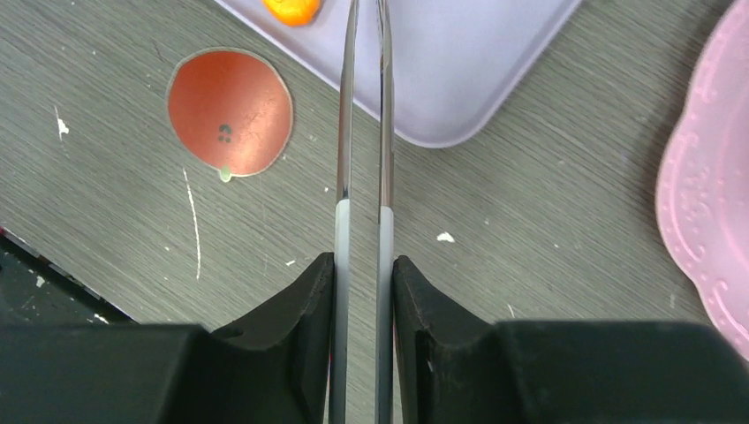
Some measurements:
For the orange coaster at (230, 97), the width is 8.8 cm.
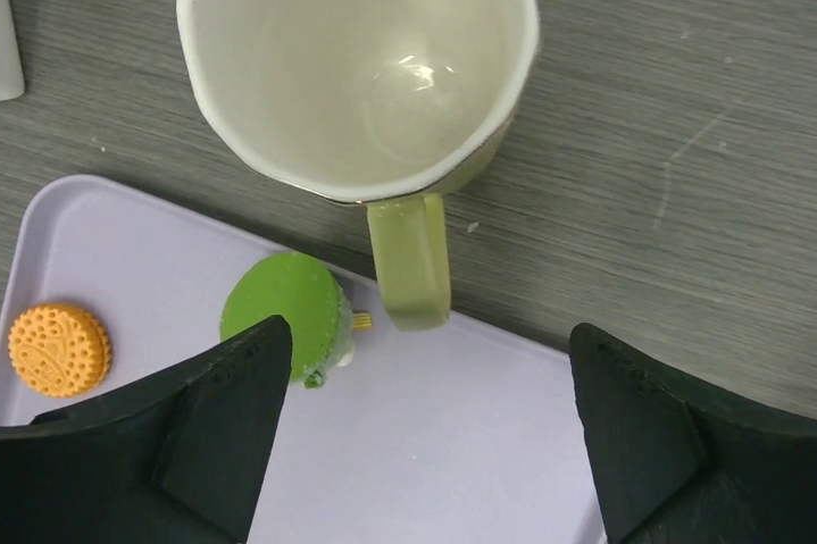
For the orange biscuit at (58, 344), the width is 5.0 cm.
